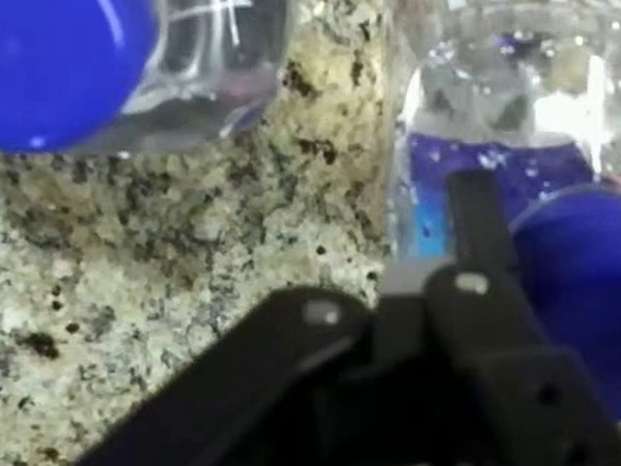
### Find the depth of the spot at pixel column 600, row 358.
Approximately 15.0 cm.

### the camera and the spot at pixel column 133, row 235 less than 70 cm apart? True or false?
True.

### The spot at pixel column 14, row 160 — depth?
Approximately 33.2 cm.

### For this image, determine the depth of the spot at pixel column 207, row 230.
Approximately 33.9 cm.

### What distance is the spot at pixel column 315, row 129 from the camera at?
Approximately 32.5 cm.

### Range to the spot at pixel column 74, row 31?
Approximately 13.2 cm.

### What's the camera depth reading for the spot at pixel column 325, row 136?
Approximately 32.6 cm.

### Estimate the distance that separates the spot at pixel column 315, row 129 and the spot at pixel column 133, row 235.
Approximately 6.9 cm.

